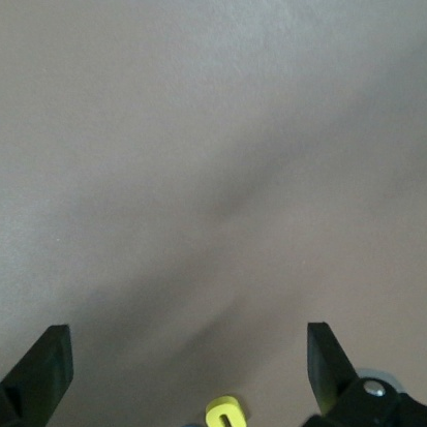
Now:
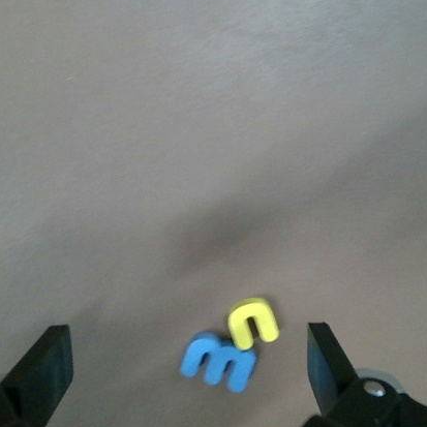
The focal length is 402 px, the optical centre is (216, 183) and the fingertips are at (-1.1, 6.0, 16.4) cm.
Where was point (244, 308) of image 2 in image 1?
[217, 408]
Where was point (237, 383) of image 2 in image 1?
out of view
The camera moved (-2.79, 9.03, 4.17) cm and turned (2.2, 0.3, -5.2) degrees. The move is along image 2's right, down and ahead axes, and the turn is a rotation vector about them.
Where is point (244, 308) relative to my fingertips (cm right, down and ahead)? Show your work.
Match in image 1: (217, 408)
Lens distortion: small
With the camera's turn undone = (217, 408) rotated by (-2.2, -0.3, 5.2) degrees = (193, 428)
Shift in y = 428 - 308 = 120 px
Pixels from centre = 428 - 183 = 245 px
Depth = (focal length · move down - pixels from centre · move ahead) / shift = (402 · 9.03 - 245 · 4.17) / 120 = (3630.06 - 1021.65) / 120 = 2608.41 / 120 = 21.7 cm
Right of the camera = (x - centre x) · depth / focal length = (244 - 216) · 21.7 / 402 = 1.5 cm
Down from the camera = (y - centre y) · depth / focal length = (308 - 183) · 21.7 / 402 = 6.7 cm
From the fingertips = (right, down, depth) - fingertips = (1.5, 6.7, 21.7) - (-1.1, 6.0, 16.4) = (2.6, 0.7, 5.3) cm
Between the fingers? no
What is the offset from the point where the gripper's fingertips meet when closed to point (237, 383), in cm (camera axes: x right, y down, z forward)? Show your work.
Match in image 1: out of view, so can't triangulate
Estimated depth ≈ 21.7 cm
Right of the camera = (x - centre x) · depth / focal length = (237 - 216) · 21.7 / 402 = 1.1 cm
Down from the camera = (y - centre y) · depth / focal length = (383 - 183) · 21.7 / 402 = 10.8 cm
From the fingertips = (right, down, depth) - fingertips = (1.1, 10.8, 21.7) - (-1.1, 6.0, 16.4) = (2.2, 4.8, 5.3) cm
Between the fingers? no
